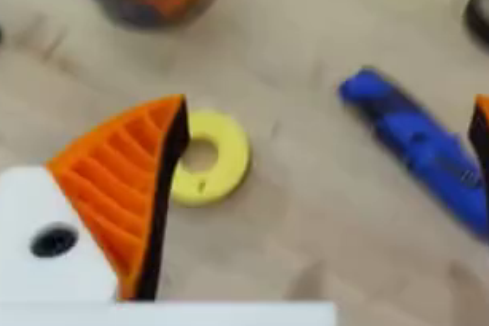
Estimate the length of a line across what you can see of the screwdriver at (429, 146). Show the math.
Physical span: about 5.0 cm
Endpoints: (408, 168), (447, 128)
Apparent span = sqrt((447 - 408)^2 + (168 - 128)^2) = 56 px
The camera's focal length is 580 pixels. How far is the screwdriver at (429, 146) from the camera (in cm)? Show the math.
Distance = focal length * physical span / apparent span = 580 * 5.0 / 56 = 51.8 cm
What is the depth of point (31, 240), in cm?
11.8
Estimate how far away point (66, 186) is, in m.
0.14
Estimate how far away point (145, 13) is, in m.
0.57
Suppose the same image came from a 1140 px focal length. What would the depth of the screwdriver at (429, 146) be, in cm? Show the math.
Distance = focal length * physical span / apparent span = 1140 * 5.0 / 56 = 101.8 cm
